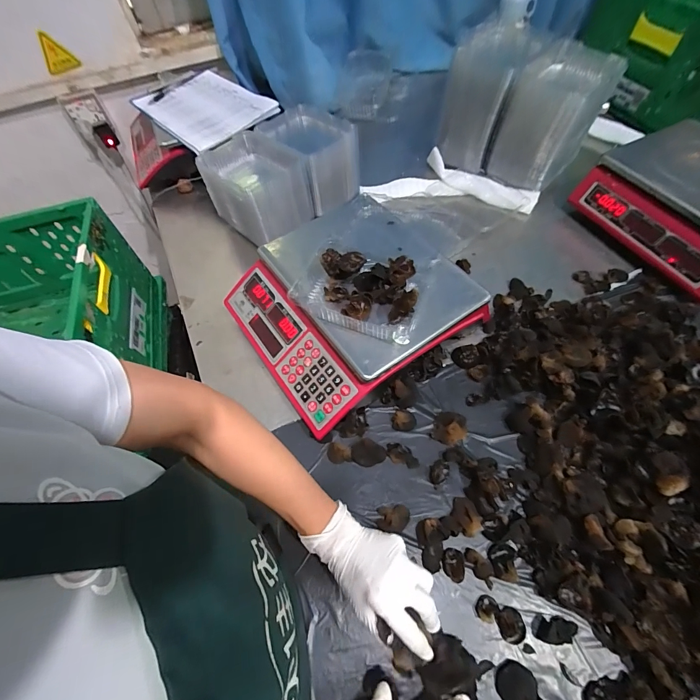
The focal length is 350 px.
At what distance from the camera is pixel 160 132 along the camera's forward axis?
75.7 cm

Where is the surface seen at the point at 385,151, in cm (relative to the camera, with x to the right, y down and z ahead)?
(9.9, -54.9, 96.9)

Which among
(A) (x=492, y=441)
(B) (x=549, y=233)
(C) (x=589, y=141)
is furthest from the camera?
(C) (x=589, y=141)

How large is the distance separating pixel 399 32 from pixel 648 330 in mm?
1037

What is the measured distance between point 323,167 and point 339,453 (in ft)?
1.69

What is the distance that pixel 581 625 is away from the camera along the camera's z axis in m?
0.37

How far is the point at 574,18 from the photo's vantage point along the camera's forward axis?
112.1 centimetres

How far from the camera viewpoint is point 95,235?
2.126ft

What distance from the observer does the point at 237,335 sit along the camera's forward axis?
596 mm

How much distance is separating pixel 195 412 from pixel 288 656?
214mm

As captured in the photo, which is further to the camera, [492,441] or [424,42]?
[424,42]

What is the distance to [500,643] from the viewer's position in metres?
0.37

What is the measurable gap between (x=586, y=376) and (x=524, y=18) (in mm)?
953

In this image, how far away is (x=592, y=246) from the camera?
661 millimetres

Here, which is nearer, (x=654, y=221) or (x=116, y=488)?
(x=116, y=488)

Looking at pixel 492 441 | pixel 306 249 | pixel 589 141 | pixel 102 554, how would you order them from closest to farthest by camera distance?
1. pixel 102 554
2. pixel 492 441
3. pixel 306 249
4. pixel 589 141

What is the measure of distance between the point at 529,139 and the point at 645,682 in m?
0.82

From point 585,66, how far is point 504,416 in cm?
67.7

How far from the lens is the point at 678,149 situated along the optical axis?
0.62 m

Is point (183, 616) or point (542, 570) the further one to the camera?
point (542, 570)

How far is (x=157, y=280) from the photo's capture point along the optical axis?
0.89 metres

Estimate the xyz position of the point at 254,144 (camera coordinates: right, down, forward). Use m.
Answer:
(-0.185, -0.397, 0.678)

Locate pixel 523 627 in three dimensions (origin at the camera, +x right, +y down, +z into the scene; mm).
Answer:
(186, 298, 376)
